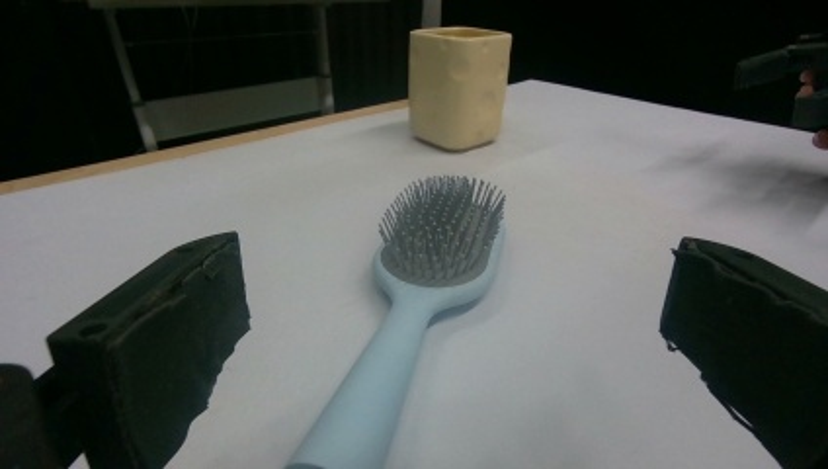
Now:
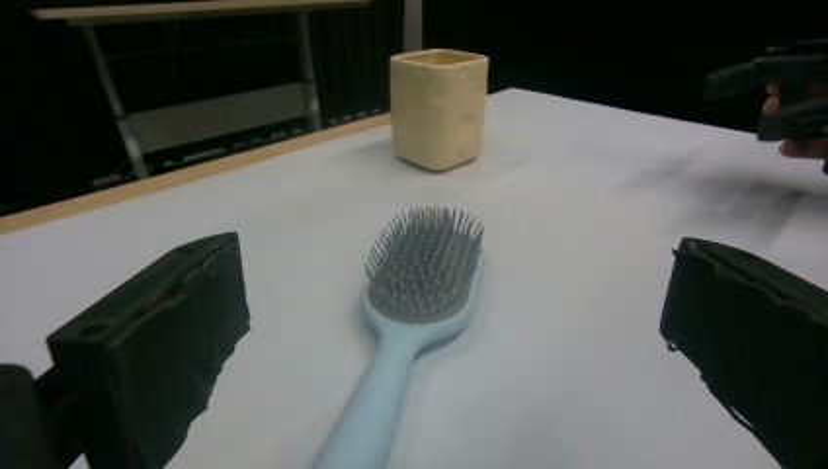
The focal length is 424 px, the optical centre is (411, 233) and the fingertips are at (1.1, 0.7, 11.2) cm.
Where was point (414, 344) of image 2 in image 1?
[429, 309]
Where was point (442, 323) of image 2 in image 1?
[459, 288]
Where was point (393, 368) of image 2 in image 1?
[406, 329]
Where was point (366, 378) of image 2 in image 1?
[376, 338]
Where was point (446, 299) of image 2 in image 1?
[464, 264]
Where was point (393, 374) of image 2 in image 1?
[406, 335]
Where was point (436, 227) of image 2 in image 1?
[455, 192]
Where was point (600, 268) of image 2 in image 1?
[625, 247]
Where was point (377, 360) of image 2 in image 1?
[387, 324]
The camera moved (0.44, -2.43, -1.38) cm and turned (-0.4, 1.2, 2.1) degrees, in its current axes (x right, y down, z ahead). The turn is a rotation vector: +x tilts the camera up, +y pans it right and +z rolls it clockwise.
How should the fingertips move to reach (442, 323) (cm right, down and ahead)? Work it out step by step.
In image 1: (459, 288)
Lens distortion: small
Without the rotation = (459, 288) rotated by (0.4, -1.2, -2.1) degrees = (452, 283)
Disparity in y = 283 - 323 = -40 px
Pixels from centre = 283 - 233 = 50 px
Depth = (focal length * move down - pixels from centre * move ahead) / disparity = (424 * (-2.43) - 50 * (-1.38)) / (-40) = (-1030.32 - (-69)) / (-40) = -961.32 / (-40) = 24.0 cm
Right of the camera = (x - centre x) * depth / focal length = (442 - 411) * 24.0 / 424 = 1.8 cm
Down from the camera = (y - centre y) * depth / focal length = (323 - 233) * 24.0 / 424 = 5.1 cm
From the fingertips = (right, down, depth) - fingertips = (1.8, 5.1, 24.0) - (1.1, 0.7, 11.2) = (0.7, 4.4, 12.8) cm
Between the fingers? no
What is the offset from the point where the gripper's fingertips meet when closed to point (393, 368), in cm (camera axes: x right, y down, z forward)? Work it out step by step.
In image 1: (406, 329)
Lens distortion: small
Without the rotation = (406, 329) rotated by (0.4, -1.2, -2.1) degrees = (401, 326)
Disparity in y = 326 - 368 = -42 px
Pixels from centre = 326 - 233 = 93 px
Depth = (focal length * move down - pixels from centre * move ahead) / disparity = (424 * (-2.43) - 93 * (-1.38)) / (-42) = (-1030.32 - (-128.34)) / (-42) = -901.98 / (-42) = 21.5 cm
Right of the camera = (x - centre x) * depth / focal length = (393 - 411) * 21.5 / 424 = -0.9 cm
Down from the camera = (y - centre y) * depth / focal length = (368 - 233) * 21.5 / 424 = 6.8 cm
From the fingertips = (right, down, depth) - fingertips = (-0.9, 6.8, 21.5) - (1.1, 0.7, 11.2) = (-2.0, 6.1, 10.3) cm
Between the fingers? no
